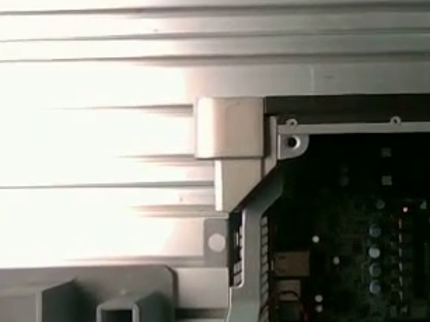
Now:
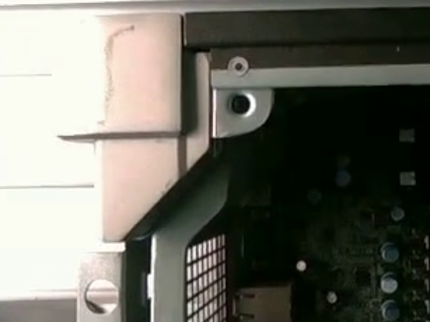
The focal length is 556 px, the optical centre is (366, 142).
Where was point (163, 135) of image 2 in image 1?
[253, 157]
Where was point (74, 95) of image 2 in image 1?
[208, 137]
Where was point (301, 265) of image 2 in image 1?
[316, 238]
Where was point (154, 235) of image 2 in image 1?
[244, 210]
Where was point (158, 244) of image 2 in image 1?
[246, 215]
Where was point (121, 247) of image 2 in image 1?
[226, 216]
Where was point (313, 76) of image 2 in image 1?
[329, 128]
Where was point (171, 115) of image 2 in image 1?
[258, 148]
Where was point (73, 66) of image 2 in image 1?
[207, 122]
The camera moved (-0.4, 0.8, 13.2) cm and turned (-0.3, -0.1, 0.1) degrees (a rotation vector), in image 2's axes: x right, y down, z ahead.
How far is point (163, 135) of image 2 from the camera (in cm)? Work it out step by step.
Match in image 1: (253, 157)
Lens distortion: small
Corrected for the turn = (253, 157) rotated by (0.3, 0.1, -0.1) degrees = (254, 154)
Disparity in x = 254 − 163 = 91 px
Pixels from centre = 254 − 366 = -112 px
Depth = (focal length × move right − pixels from centre × move ahead) ÷ disparity = (556 × (-0.4) − (-112) × 13.2) ÷ 91 = (-222.4 − (-1478.4)) ÷ 91 = 1256 ÷ 91 = 13.8 cm
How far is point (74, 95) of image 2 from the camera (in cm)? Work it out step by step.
Match in image 1: (208, 137)
Lens distortion: small
Corrected for the turn = (208, 137) rotated by (0.3, 0.1, -0.1) degrees = (209, 134)
Disparity in x = 209 − 74 = 135 px
Pixels from centre = 209 − 366 = -157 px
Depth = (focal length × move right − pixels from centre × move ahead) ÷ disparity = (556 × (-0.4) − (-157) × 13.2) ÷ 135 = (-222.4 − (-2072.4)) ÷ 135 = 1850 ÷ 135 = 13.7 cm
